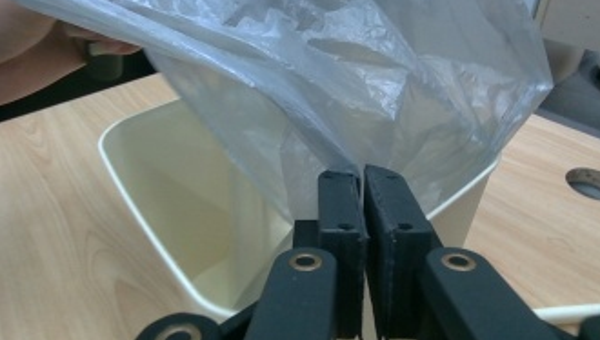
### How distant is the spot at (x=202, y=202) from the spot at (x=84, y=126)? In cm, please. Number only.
31.5

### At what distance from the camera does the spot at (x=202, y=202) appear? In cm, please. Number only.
27.5

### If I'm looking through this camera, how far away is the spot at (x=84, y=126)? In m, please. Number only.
0.505

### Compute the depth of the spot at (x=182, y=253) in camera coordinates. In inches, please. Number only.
11.0

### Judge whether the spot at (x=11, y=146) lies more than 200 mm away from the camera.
yep

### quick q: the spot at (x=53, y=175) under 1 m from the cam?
yep

